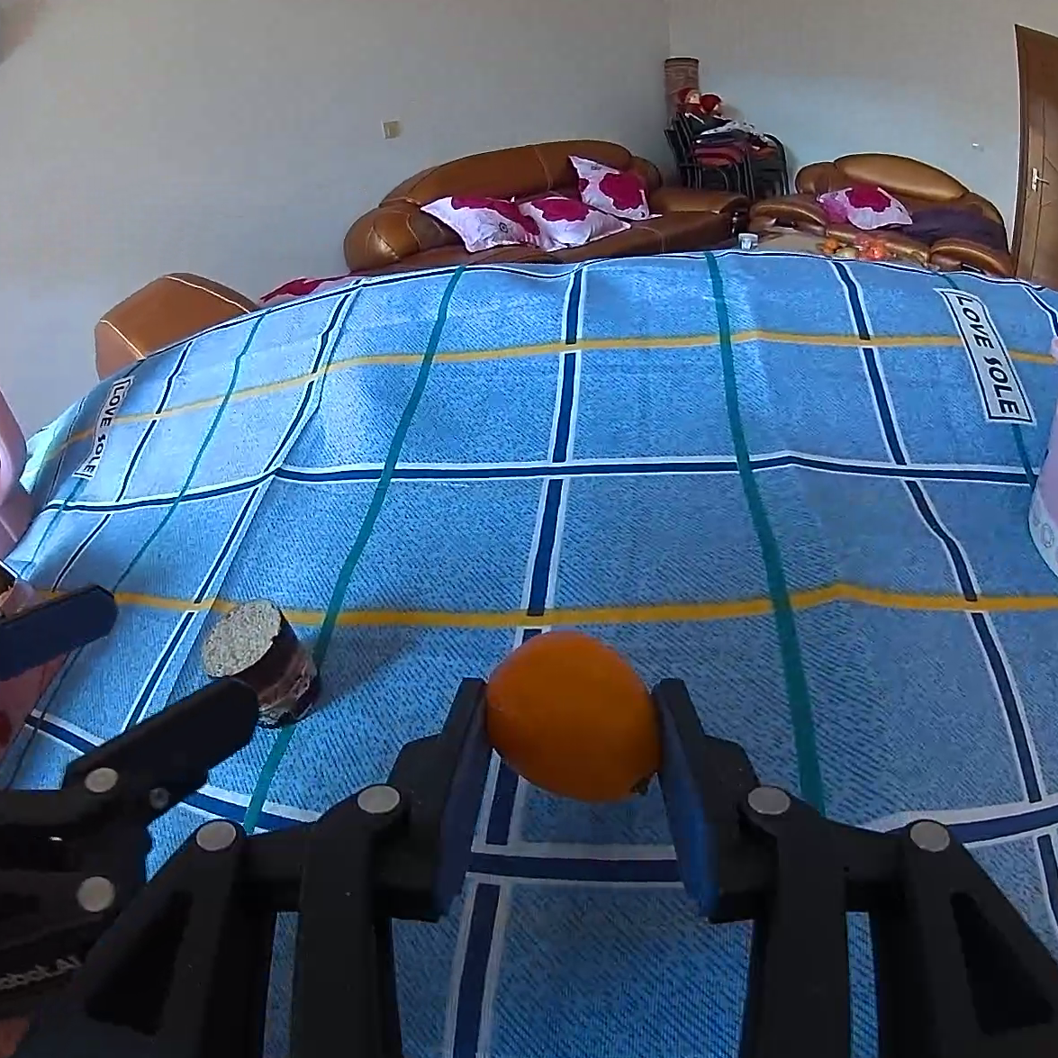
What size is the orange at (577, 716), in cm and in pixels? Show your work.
Real span ≈ 3.2 cm
Endpoints: (517, 772), (632, 667)
Apparent span = √((632 - 517)² + (772 - 667)²) = 156 px
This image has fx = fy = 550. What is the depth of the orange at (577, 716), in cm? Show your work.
Distance = focal length · real span / apparent span = 550 · 3.2 / 156 = 11.3 cm
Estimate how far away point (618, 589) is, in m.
0.182
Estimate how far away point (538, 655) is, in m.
0.113
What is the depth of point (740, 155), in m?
2.749
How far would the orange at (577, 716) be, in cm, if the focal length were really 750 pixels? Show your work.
Distance = focal length · real span / apparent span = 750 · 3.2 / 156 = 15.4 cm
